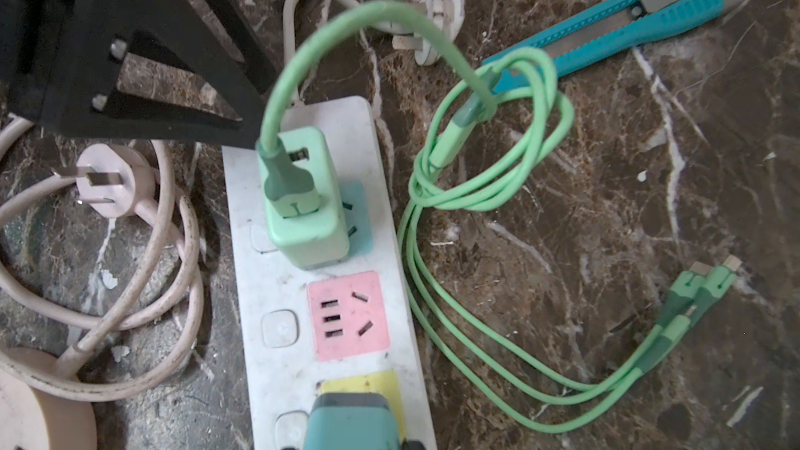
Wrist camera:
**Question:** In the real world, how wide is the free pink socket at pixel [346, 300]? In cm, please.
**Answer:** 3.3 centimetres.

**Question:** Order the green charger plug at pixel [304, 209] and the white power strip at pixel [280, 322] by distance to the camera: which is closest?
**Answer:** The green charger plug.

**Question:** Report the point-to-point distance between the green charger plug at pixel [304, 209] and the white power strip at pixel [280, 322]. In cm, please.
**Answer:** 6.2 centimetres.

